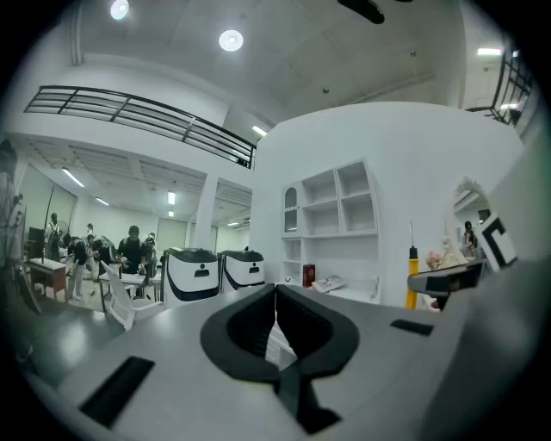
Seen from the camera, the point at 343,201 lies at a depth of 1.13 m.
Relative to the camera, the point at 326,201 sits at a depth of 1.22 m.
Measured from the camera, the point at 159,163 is 1.75 m away.
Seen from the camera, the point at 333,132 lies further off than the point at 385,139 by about 0.52 m.
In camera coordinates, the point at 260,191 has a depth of 2.65 m.
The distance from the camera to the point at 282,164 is 2.24 m.
